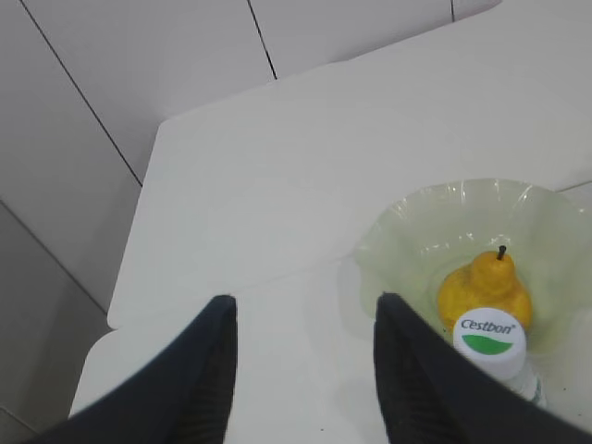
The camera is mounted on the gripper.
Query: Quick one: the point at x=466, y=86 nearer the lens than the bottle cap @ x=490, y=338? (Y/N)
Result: N.
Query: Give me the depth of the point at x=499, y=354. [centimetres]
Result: I'd estimate 21cm.
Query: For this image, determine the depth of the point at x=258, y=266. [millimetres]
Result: It's roughly 565mm from the lens.
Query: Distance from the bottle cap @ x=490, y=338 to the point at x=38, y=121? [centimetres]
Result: Approximately 105cm.
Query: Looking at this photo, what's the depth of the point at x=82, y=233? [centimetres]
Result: The camera is 120cm from the point at x=82, y=233.
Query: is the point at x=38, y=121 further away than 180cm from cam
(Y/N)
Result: N.
